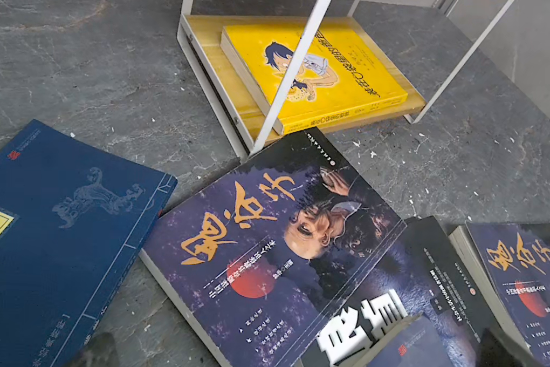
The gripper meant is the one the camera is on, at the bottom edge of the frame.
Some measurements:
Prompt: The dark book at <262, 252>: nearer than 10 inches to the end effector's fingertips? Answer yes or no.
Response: Yes

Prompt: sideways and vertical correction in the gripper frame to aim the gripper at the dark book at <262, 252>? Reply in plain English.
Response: In gripper coordinates, pointing the fingers straight at the dark book at <262, 252> calls for a shift of 1.2 inches to the left and 4.5 inches down.

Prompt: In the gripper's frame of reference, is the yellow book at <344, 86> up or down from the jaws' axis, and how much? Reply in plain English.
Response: The gripper's vertical error to the yellow book at <344, 86>, expressed in its own frame, is 1.8 inches down.

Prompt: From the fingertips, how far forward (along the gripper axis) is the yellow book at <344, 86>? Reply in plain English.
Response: The approach depth from the fingertips to the yellow book at <344, 86> is about 14.5 inches.

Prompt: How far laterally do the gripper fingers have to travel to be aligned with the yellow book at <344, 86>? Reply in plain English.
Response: The left-right offset of the yellow book at <344, 86> with respect to the end effector is 2.2 inches to the right.

